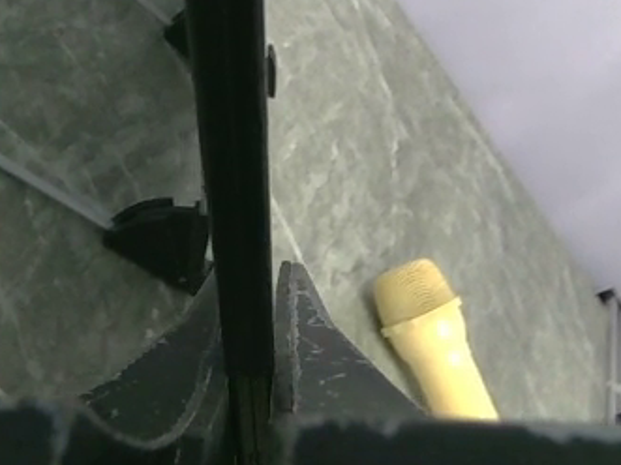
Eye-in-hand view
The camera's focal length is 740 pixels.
Find the depth of point 242,120.
~6.0 cm.
Q: distance between point 242,120 and point 312,51?
~49.8 cm.
What is the depth value of point 308,137?
~48.6 cm.
Is point 439,104 more in the foreground than point 312,51?
No.
What is the depth value of point 109,300?
~30.4 cm.
